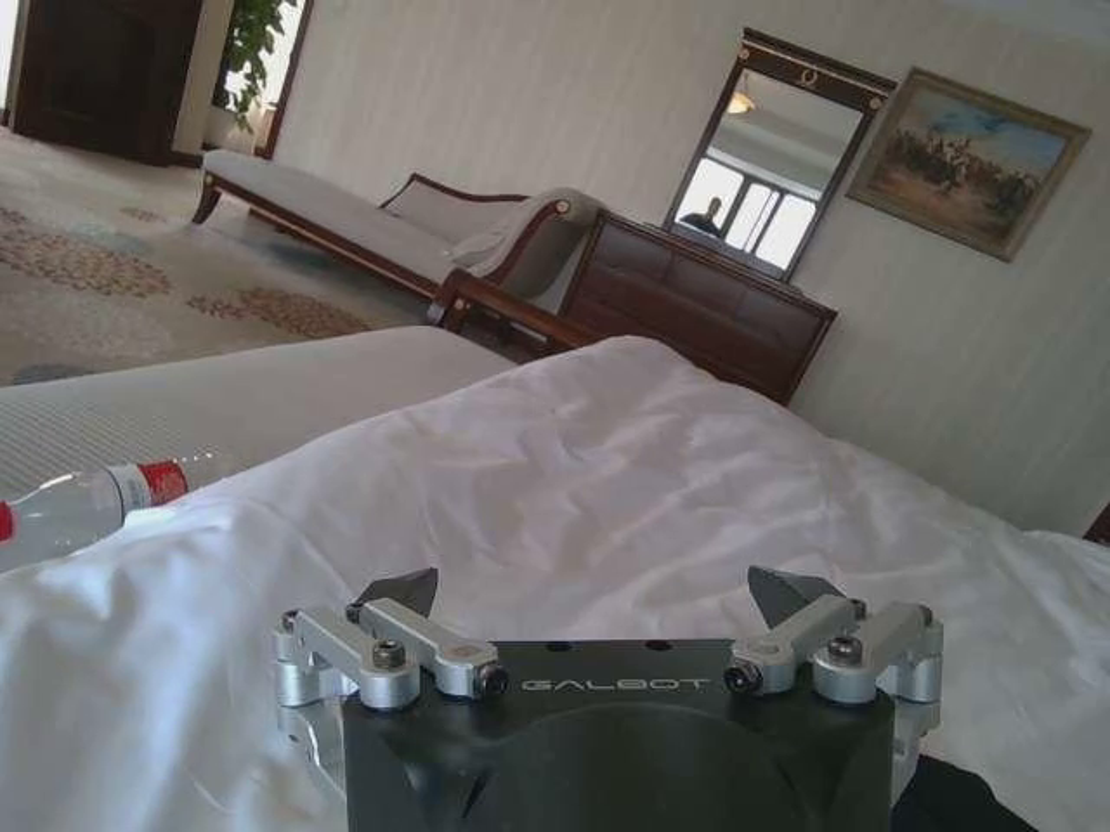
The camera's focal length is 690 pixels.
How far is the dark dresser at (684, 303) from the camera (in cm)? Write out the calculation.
Real size ≈ 110.2 cm
Edge pixels: (580, 262), (812, 354)
Size in pixels = √((812 - 580)² + (354 - 262)²) = 250 px
Depth = focal length × real size / size in pixels = 690 × 110.2 / 250 = 304.2 cm
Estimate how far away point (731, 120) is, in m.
3.223
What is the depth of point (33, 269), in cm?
210.2
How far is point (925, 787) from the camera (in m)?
0.446
